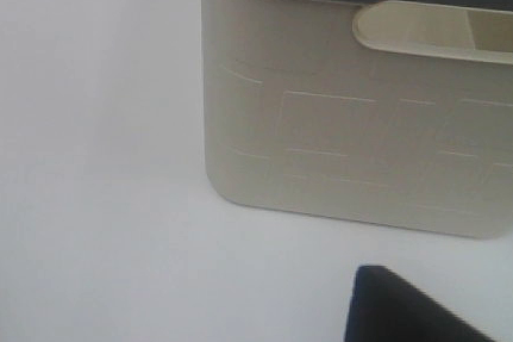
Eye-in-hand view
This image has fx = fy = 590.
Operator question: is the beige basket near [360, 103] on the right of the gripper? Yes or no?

Yes.

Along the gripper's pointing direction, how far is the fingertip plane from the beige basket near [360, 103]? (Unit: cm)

20

